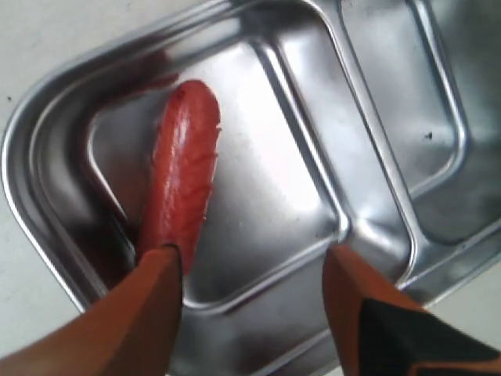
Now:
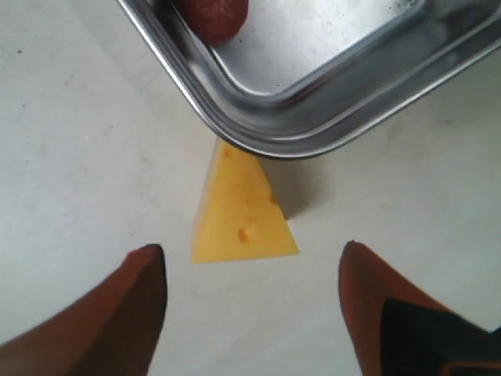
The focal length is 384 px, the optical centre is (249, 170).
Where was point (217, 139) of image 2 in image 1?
hidden
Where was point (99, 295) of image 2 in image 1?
on the gripper
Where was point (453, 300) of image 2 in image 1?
out of view
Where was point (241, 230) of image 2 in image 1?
out of view
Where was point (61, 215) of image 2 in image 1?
out of view
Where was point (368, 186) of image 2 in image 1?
out of view
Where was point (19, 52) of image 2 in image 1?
out of view
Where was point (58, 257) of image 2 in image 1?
out of view
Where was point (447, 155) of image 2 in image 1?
hidden
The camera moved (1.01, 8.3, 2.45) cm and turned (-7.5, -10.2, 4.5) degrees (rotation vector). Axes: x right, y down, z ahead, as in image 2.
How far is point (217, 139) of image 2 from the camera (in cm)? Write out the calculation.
In image 1: hidden, so can't triangulate
Estimated depth ≈ 19.3 cm
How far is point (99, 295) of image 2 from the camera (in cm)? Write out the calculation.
In image 1: it moves with the camera, so can't triangulate
Estimated depth ≈ 8.6 cm
